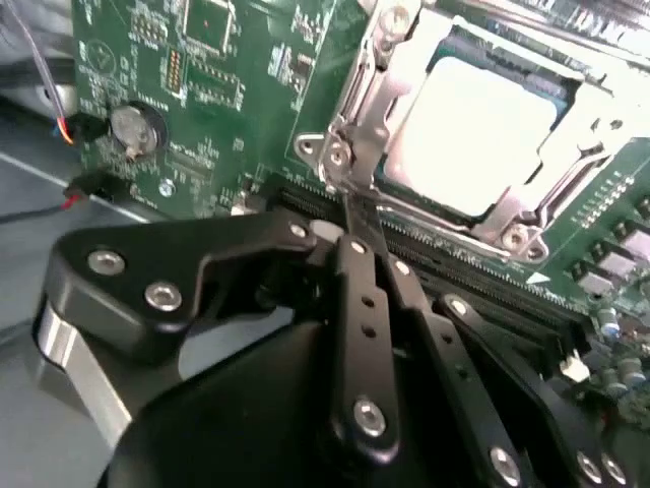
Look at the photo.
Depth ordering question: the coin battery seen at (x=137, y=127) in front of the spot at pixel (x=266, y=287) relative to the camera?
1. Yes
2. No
2
